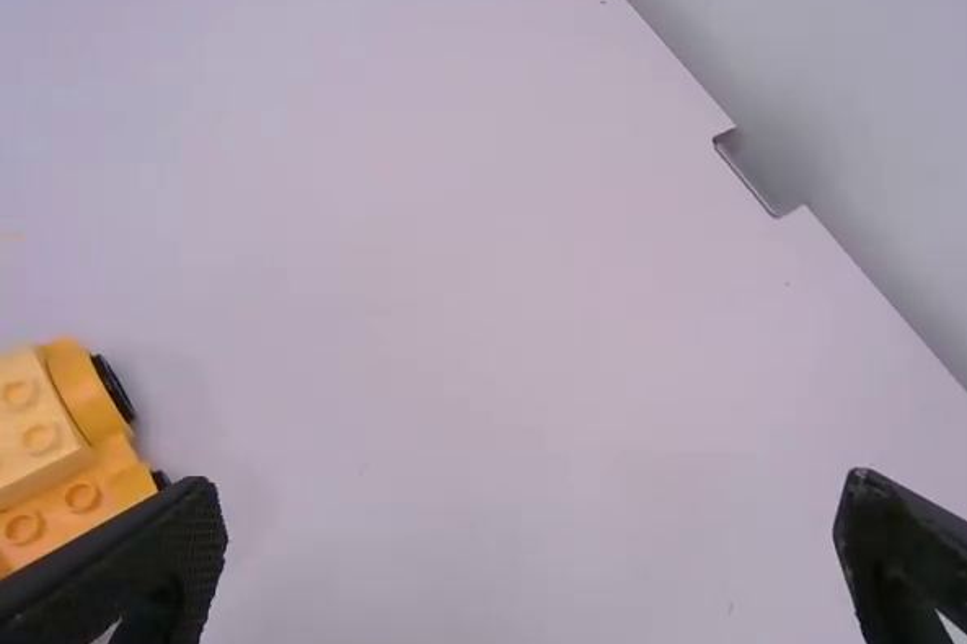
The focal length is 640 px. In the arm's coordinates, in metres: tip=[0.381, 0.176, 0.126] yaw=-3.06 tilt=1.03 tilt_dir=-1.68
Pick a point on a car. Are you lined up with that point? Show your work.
Car: at (66, 447)
Where the gripper would land if it went straight down: (396, 599)
Gap right in the picture ≈ -0.108 m
Gap up in the picture ≈ 0.036 m
Picture right, in the arm's axes = (cos(yaw), sin(yaw)) = (cos(-3.06), sin(-3.06)) = (-0.997, -0.082)
Picture up, in the arm's axes = (-sin(yaw), cos(yaw)) = (0.082, -0.997)
Move = gap right × picture right + gap up × picture up = -0.108 × (-0.997, -0.082) + 0.036 × (0.082, -0.997) = (0.111, -0.027) m
Goal = tip + move = (0.381, 0.176) + (0.111, -0.027) = (0.492, 0.149) m
Distance to move = √(0.111² + (-0.027)²) = 0.114 m
Lined up (within 0.02 m)? 0.114 ≥ 0.02, so no
